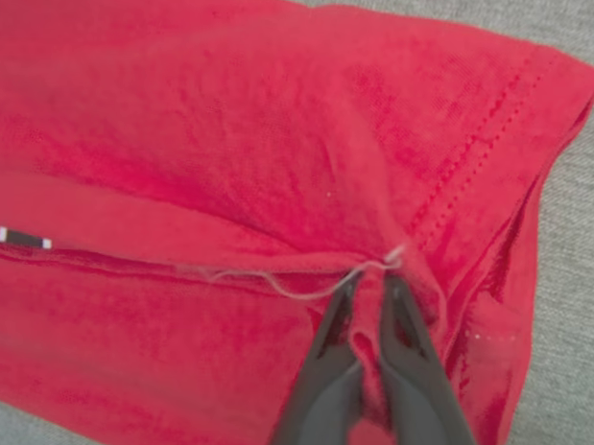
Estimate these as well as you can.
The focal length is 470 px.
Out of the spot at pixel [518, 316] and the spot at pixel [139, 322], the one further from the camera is the spot at pixel [139, 322].
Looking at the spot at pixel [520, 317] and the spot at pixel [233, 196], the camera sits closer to the spot at pixel [520, 317].
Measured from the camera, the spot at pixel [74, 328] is 150mm away.
